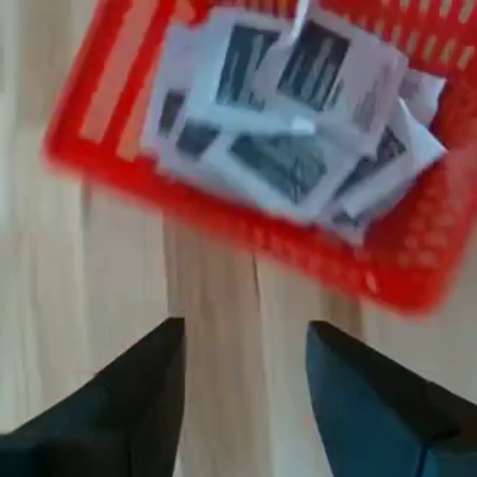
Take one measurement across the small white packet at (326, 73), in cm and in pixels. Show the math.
Physical span ≈ 5.5 cm
Endpoints: (273, 48), (392, 105)
Span in the image = sqrt((392 - 273)^2 + (105 - 48)^2) = 132 px
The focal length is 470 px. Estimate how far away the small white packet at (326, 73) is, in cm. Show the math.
Distance from the camera = focal length * physical span / span in the image = 470 * 5.5 / 132 = 19.6 cm
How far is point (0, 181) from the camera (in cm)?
25.8
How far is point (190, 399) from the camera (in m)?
0.22
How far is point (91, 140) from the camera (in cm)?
19.7
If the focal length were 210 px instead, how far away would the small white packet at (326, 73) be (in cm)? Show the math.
Distance from the camera = focal length * physical span / span in the image = 210 * 5.5 / 132 = 8.8 cm
